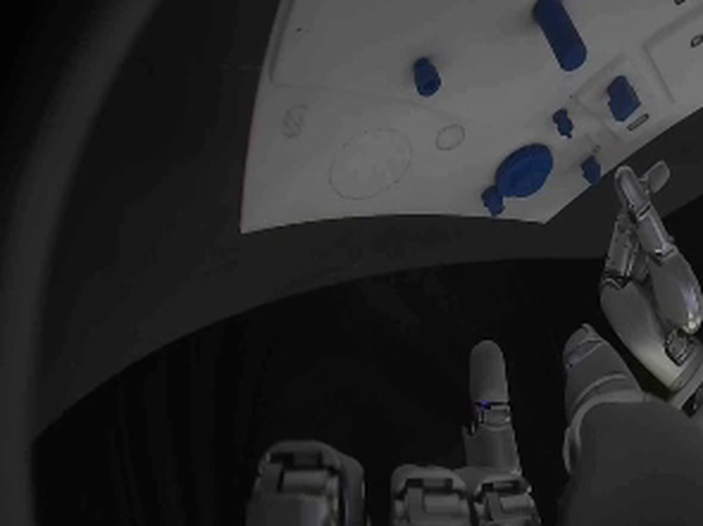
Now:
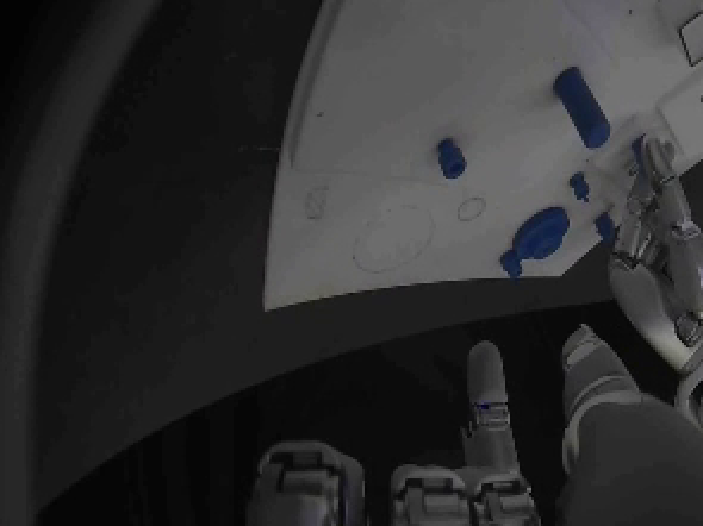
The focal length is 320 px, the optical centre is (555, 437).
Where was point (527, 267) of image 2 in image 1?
[509, 206]
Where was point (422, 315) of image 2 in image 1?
[402, 250]
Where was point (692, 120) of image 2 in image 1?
[682, 67]
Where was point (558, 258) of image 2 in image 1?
[542, 200]
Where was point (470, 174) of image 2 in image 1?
[449, 99]
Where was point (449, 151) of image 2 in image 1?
[425, 69]
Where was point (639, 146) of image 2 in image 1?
[625, 86]
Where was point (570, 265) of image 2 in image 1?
[555, 212]
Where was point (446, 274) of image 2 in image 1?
[426, 207]
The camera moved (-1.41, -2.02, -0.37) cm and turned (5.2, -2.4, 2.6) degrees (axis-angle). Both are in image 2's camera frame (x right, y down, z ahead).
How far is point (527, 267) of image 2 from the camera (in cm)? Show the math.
In image 1: (509, 206)
Lens distortion: too large to triangulate
Estimated depth ≈ 37.5 cm
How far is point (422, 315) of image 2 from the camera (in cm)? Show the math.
In image 1: (402, 250)
Lens distortion: too large to triangulate
Estimated depth ≈ 34.0 cm
